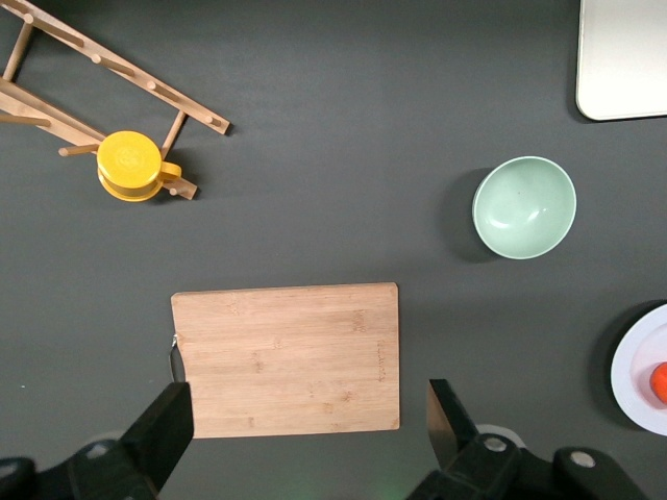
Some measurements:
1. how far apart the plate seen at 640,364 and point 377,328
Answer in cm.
approximately 40.9 cm
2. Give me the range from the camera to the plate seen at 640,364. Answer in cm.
approximately 61.3 cm
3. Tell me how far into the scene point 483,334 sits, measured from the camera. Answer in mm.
approximately 617 mm
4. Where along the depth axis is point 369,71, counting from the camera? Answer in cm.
approximately 53.7 cm
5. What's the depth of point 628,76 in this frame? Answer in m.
approximately 0.537 m
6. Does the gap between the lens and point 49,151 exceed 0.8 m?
no
